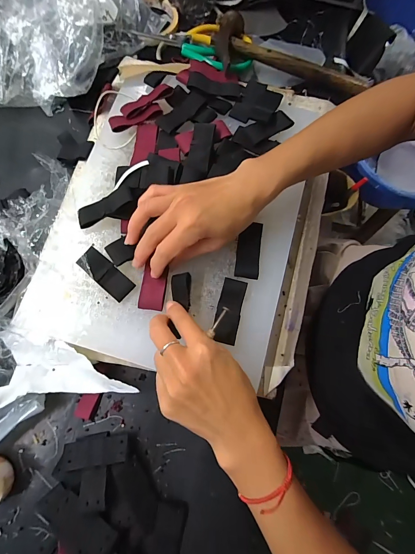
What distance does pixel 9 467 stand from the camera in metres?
0.291

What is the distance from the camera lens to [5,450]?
0.998ft

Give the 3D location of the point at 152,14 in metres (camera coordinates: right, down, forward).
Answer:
(-0.082, -0.389, 0.427)

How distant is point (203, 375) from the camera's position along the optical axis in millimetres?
225

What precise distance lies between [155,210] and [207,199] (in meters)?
0.052

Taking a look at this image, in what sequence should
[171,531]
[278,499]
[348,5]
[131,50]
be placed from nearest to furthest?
[278,499]
[171,531]
[131,50]
[348,5]

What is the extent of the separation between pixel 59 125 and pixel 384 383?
50.7 centimetres

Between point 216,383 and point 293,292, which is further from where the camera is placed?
point 293,292

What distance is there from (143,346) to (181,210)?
0.141 meters

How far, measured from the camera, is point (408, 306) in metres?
0.251

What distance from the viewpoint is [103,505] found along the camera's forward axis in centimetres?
27.0

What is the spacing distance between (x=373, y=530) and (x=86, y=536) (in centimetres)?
107.9

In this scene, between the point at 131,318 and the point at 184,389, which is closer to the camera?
the point at 184,389

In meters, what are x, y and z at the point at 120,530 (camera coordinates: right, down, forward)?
(-0.084, 0.243, 0.276)

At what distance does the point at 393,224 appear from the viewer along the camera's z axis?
3.770 ft

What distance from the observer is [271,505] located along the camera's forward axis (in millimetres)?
220

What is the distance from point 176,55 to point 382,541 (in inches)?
54.94

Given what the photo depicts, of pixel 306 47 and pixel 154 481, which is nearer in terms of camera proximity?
pixel 154 481

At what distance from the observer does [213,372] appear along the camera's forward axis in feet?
0.749

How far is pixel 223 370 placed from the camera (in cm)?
23.4

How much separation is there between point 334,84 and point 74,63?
37.1cm

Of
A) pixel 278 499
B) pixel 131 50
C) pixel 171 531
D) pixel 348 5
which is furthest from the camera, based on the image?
pixel 348 5

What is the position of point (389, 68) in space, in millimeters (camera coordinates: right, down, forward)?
(409, -470, 665)
